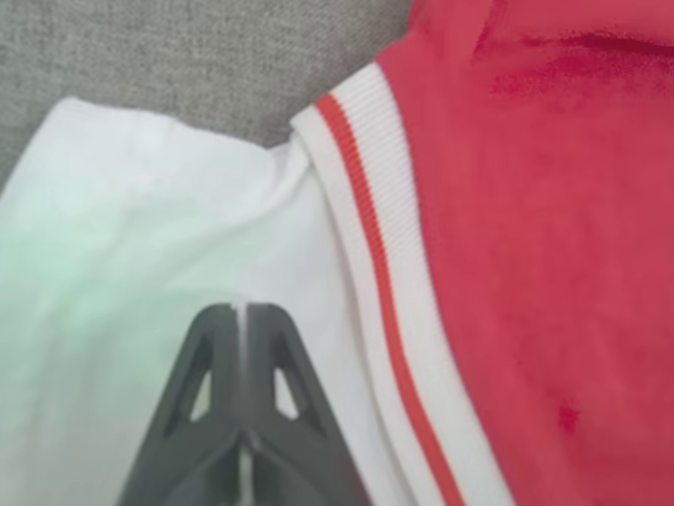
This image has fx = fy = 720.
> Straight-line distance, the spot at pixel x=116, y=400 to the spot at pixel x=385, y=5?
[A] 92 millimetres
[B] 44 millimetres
A
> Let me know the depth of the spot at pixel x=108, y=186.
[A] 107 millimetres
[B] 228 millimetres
A
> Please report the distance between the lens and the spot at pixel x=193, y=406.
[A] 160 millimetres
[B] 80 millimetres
B
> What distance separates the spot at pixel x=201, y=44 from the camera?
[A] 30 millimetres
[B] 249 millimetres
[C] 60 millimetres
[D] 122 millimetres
D
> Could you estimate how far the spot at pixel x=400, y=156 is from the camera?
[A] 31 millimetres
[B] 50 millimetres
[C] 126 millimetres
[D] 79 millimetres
C
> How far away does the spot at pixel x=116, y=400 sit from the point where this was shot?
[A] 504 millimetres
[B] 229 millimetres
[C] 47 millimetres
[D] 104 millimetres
D
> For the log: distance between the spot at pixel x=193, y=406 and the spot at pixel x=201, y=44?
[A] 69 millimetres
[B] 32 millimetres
A
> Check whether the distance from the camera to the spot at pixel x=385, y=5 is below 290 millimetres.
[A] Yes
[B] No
A
